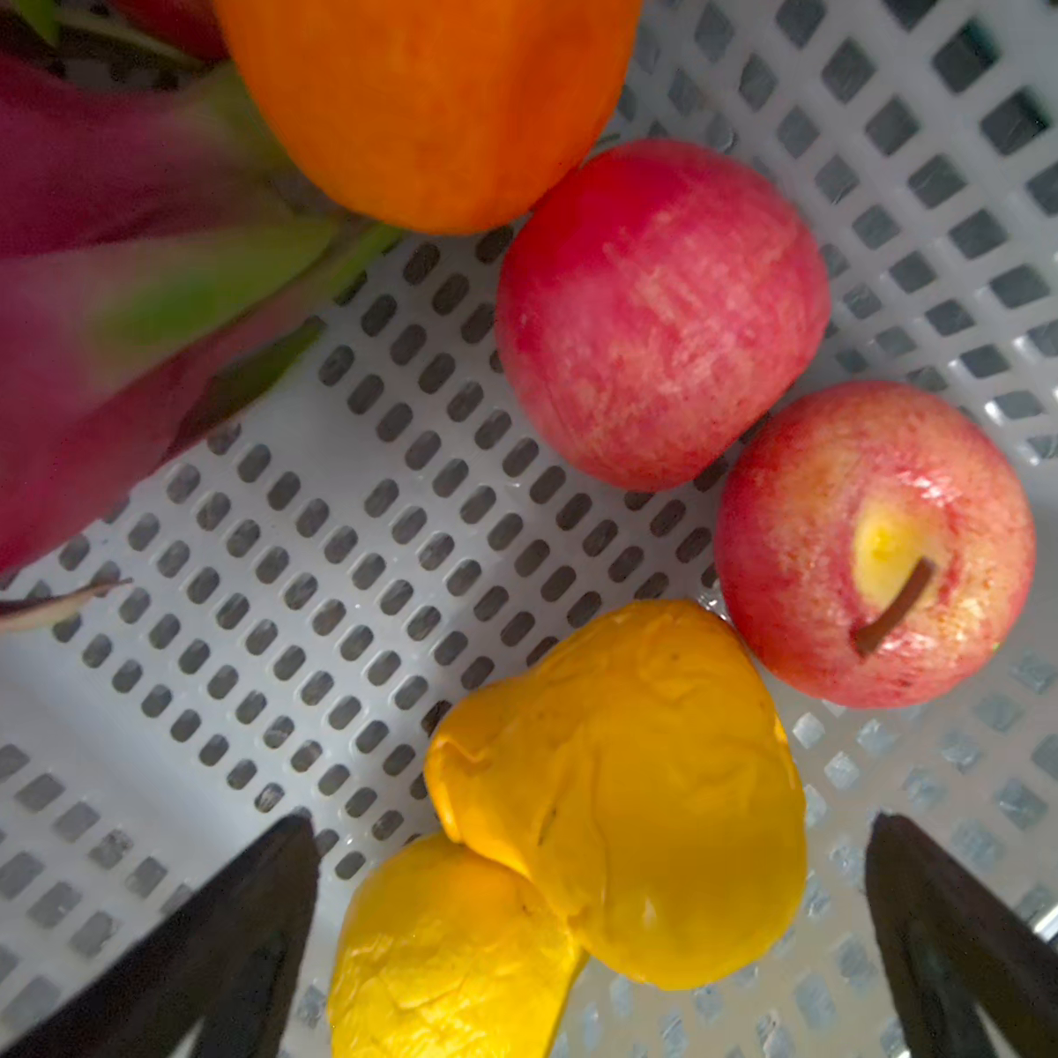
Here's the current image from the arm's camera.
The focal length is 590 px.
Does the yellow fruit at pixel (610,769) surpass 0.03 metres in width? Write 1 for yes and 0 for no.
1

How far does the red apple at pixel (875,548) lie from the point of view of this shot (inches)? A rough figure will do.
4 inches

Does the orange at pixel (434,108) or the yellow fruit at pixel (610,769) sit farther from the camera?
the yellow fruit

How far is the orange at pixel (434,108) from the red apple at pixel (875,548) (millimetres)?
90 millimetres

